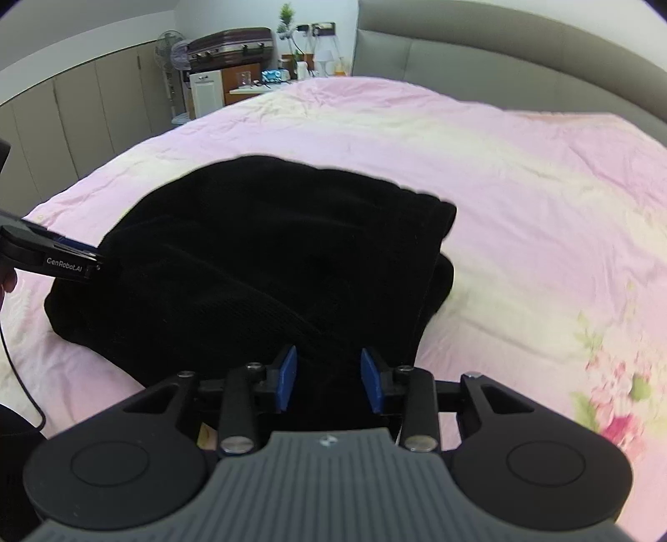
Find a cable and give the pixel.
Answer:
(15, 372)

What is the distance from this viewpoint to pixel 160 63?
2017 millimetres

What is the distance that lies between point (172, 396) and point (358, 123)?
0.701 m

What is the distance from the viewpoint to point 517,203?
1.264ft

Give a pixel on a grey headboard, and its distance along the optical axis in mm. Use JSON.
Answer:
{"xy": [479, 67], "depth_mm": 866}

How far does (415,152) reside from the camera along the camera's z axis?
511 millimetres

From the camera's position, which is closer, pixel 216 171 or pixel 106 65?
pixel 216 171

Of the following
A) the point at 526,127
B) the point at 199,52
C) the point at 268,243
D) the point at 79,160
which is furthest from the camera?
the point at 79,160

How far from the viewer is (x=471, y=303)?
25.7 centimetres

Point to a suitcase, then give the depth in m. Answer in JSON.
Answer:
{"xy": [229, 45], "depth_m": 1.400}

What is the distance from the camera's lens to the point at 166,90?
2348 mm

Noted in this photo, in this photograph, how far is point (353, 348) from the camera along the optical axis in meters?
0.142

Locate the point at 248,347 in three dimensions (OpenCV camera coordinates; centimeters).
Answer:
(-4.1, 3.4, 15.2)

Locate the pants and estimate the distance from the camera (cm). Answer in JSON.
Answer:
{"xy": [271, 259], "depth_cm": 20.1}

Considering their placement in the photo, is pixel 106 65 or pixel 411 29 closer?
pixel 411 29

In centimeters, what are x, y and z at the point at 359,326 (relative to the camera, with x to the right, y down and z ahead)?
(1.4, 2.2, 14.6)

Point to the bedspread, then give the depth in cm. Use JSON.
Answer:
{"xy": [520, 187], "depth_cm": 41.9}

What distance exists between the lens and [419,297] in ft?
0.474

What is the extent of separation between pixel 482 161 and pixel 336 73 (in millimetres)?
1316

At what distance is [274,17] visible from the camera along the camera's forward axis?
57.88 inches

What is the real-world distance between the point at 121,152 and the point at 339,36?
2345 mm

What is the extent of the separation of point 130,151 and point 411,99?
783mm
